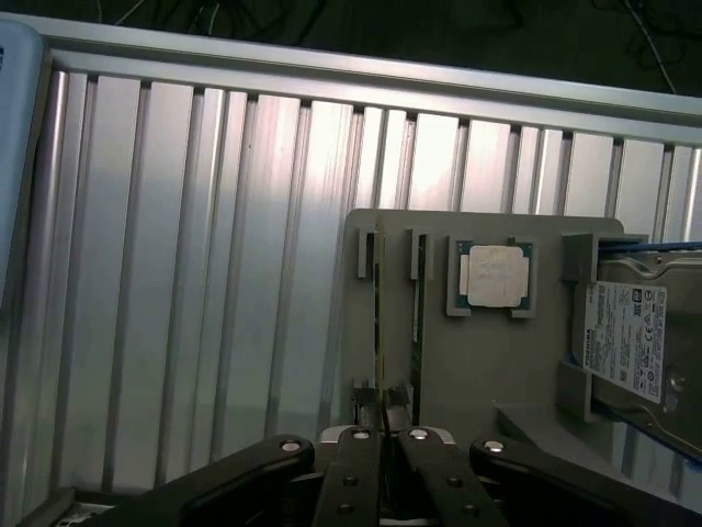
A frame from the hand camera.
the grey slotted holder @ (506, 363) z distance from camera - 0.319 m
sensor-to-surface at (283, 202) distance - 0.322 m
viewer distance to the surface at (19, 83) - 0.289 m
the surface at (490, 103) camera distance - 0.324 m
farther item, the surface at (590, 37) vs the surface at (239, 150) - The surface at (590, 37)
